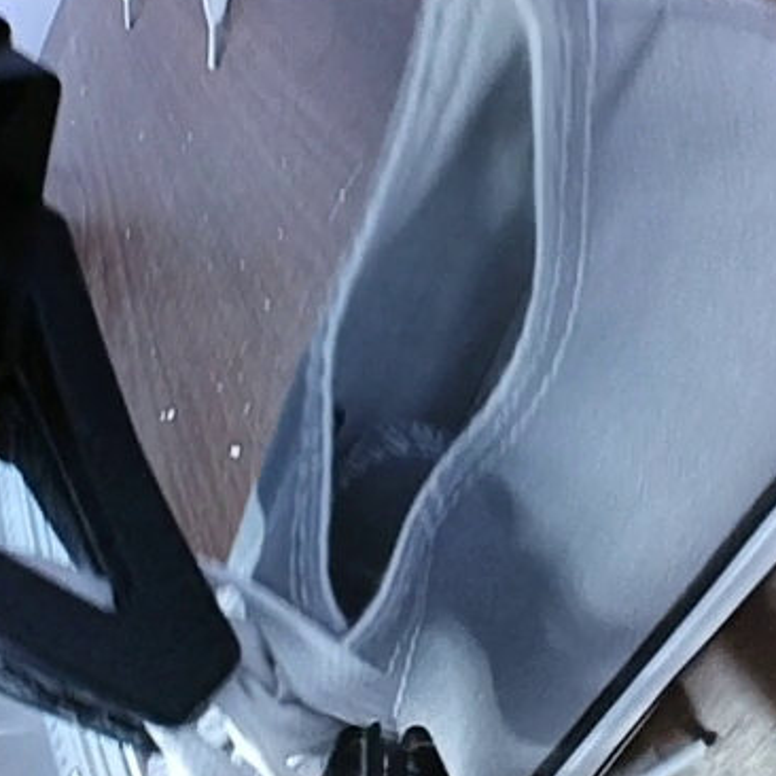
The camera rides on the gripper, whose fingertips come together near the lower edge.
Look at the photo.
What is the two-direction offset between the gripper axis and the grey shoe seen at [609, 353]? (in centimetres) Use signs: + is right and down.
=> 3.5, -4.6
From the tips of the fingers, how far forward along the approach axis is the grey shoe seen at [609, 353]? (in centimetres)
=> 3.8
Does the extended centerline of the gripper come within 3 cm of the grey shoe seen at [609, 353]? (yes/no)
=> no
